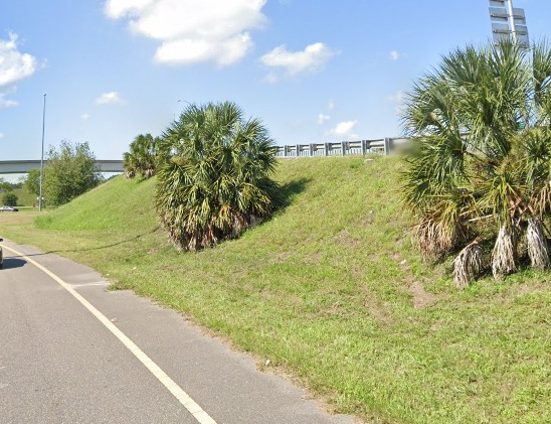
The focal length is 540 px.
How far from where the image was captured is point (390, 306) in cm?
941

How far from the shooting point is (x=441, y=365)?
625cm

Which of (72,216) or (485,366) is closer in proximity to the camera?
(485,366)

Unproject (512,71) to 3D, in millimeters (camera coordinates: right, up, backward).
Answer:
(4267, 2536, -9568)

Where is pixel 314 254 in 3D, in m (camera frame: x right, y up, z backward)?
(1.06, -1.15, -14.67)

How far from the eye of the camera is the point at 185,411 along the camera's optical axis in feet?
17.8

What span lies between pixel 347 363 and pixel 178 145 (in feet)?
48.2

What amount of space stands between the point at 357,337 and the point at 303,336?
2.66 ft

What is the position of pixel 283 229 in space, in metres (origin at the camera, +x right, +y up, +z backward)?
(0.25, -0.56, -17.75)

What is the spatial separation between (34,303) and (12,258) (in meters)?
11.5

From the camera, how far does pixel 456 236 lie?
961cm

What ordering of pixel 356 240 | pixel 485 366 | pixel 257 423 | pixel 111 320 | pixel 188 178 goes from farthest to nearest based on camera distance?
pixel 188 178 > pixel 356 240 > pixel 111 320 > pixel 485 366 > pixel 257 423

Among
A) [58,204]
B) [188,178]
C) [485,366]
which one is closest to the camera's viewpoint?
[485,366]

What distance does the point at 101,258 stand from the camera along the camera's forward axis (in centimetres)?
2022

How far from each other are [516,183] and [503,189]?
12.0 inches

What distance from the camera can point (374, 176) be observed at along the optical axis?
1866 cm

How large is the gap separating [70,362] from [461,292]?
20.3 feet

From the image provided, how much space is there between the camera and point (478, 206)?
9.25 meters

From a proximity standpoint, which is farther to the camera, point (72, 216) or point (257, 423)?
point (72, 216)

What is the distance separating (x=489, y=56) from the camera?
9.92 meters

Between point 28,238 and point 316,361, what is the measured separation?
29.4 m

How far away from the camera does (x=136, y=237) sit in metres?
25.9

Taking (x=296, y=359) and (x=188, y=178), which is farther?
(x=188, y=178)
